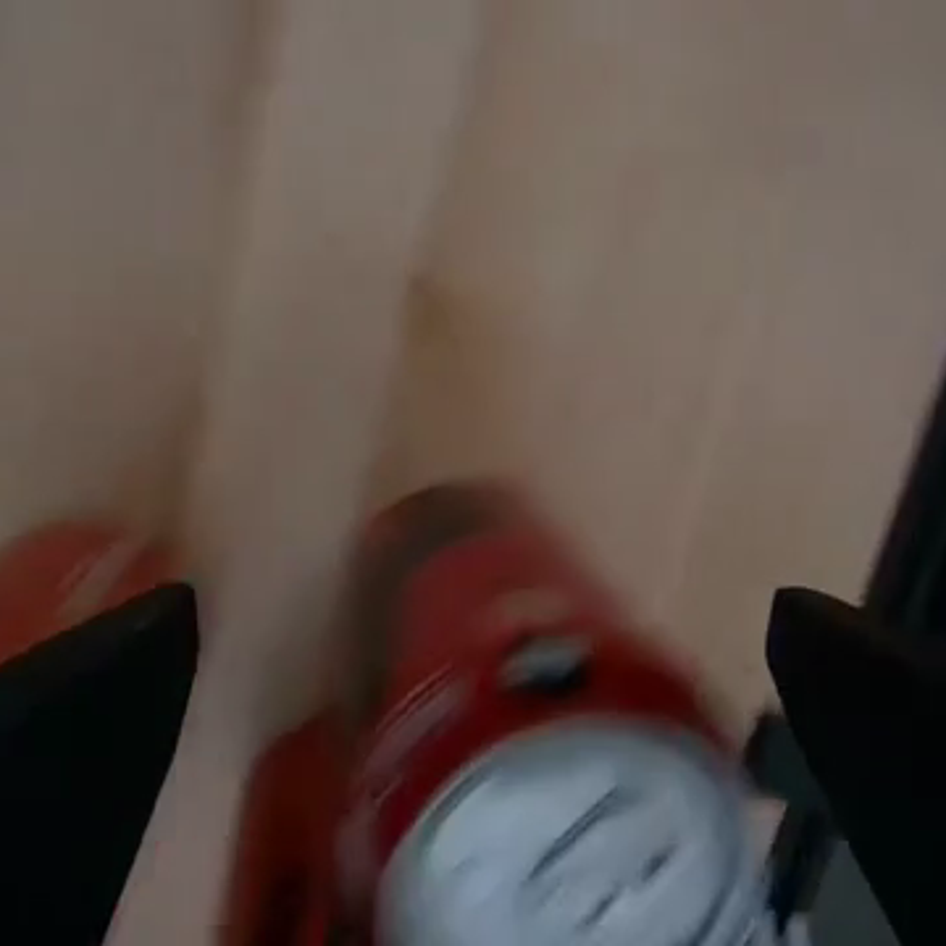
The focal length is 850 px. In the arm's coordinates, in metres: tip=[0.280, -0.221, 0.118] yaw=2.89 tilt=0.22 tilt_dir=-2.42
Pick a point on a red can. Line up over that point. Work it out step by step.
Red can: at (526, 723)
Where the gripper would land: (394, 473)
Gap right in the picture ≈ 0.007 m
Gap up in the picture ≈ -0.018 m
Picture right, in the arm's axes = (cos(yaw), sin(yaw)) = (cos(2.89), sin(2.89)) = (-0.969, 0.249)
Picture up, in the arm's axes = (-sin(yaw), cos(yaw)) = (-0.249, -0.969)
Move = gap right × picture right + gap up × picture up = 0.007 × (-0.969, 0.249) + (-0.018) × (-0.249, -0.969) = (-0.002, 0.019) m
Goal = tip + move = (0.280, -0.221) + (-0.002, 0.019) = (0.278, -0.202) m
Distance to move = √((-0.002)² + 0.019²) = 0.019 m
Already lined up (within 0.02 m)? 0.019 < 0.02, so yes
